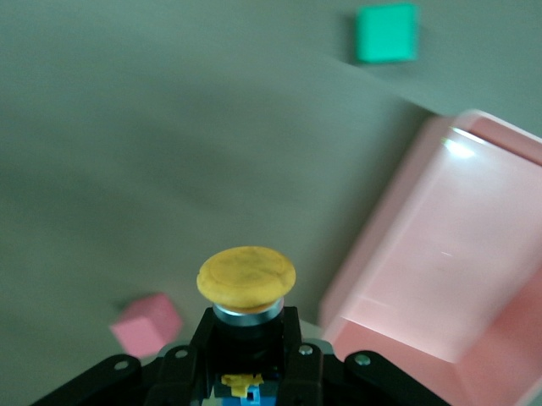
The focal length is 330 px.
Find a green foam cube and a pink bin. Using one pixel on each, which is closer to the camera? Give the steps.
Green foam cube: pixel (386, 30), depth: about 31.3 cm
Pink bin: pixel (435, 291), depth: about 45.1 cm
Compare the depths: 31.3 < 45.1
Closer to the camera: green foam cube
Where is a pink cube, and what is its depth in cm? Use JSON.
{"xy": [149, 323], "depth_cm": 45.0}
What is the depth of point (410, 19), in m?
0.308
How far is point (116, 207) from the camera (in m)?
0.461
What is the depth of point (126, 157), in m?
0.436
